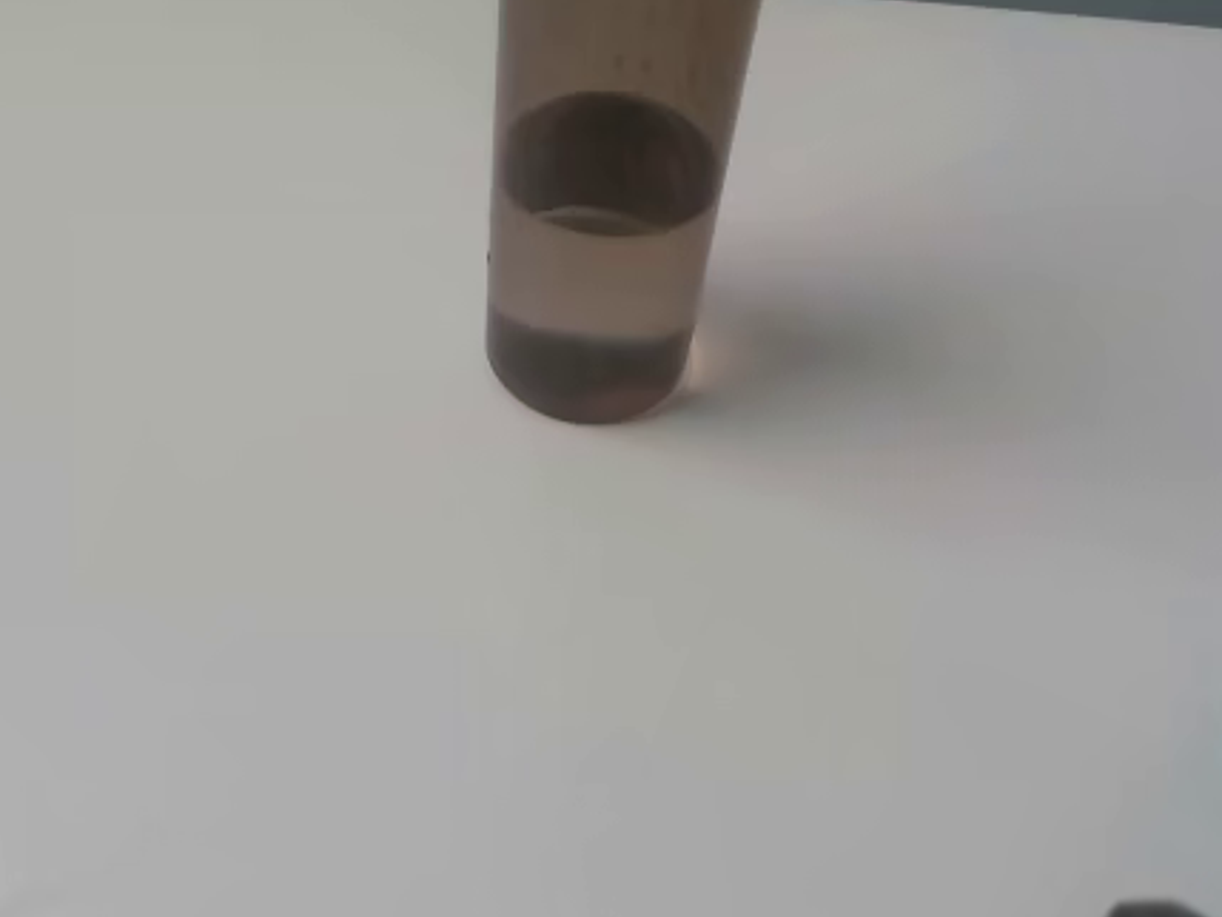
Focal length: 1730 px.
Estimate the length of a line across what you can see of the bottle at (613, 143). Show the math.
Physical size ≈ 5.9 cm
Edges: (497, 139), (728, 148)
Size in pixels = √((728 - 497)² + (148 - 139)²) = 231 px
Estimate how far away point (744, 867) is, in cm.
40.1
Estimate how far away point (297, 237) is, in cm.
54.9
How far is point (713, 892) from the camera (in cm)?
39.6
